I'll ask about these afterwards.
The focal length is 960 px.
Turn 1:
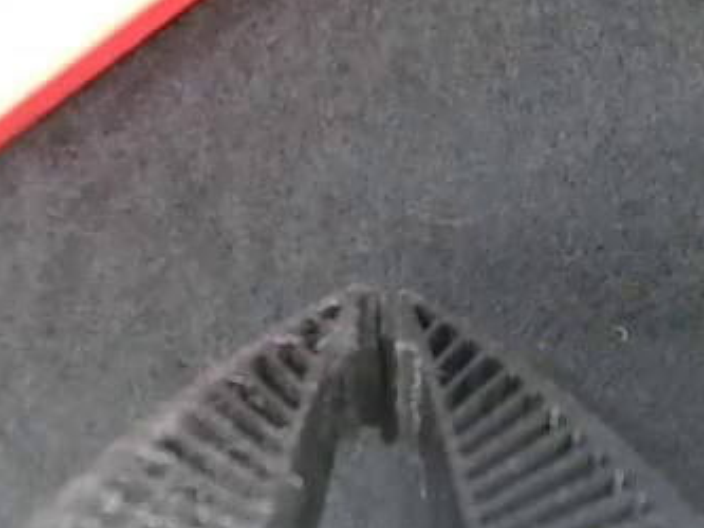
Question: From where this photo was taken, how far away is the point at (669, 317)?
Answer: 13.2 cm

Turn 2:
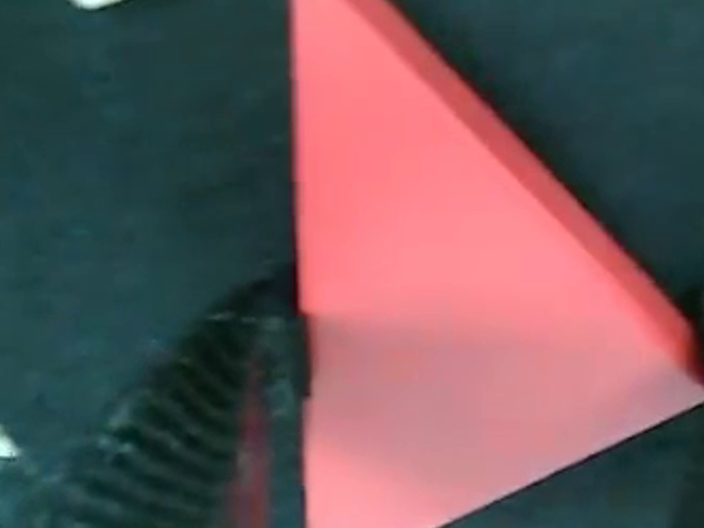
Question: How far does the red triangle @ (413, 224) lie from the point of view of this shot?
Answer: 10.4 cm

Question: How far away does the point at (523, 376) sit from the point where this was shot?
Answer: 11.6 cm

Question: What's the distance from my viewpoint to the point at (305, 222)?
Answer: 10.7 cm

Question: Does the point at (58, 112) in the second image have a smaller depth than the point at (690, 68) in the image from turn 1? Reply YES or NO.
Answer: YES

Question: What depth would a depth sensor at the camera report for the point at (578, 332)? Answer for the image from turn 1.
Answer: 13.4 cm

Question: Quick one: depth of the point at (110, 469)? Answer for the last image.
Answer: 9.5 cm

